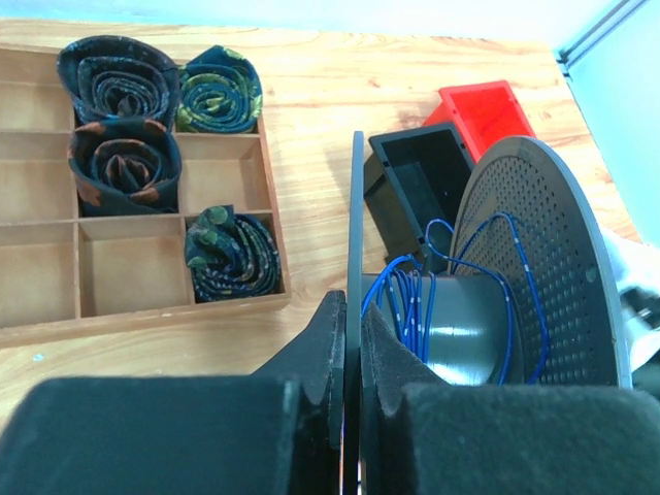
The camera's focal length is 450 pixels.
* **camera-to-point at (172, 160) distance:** 405 mm
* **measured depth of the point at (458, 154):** 514 mm
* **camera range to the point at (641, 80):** 725 mm
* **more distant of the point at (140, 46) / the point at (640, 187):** The point at (640, 187)
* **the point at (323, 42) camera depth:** 600 mm
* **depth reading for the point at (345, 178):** 538 mm
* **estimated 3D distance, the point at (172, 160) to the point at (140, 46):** 111 mm
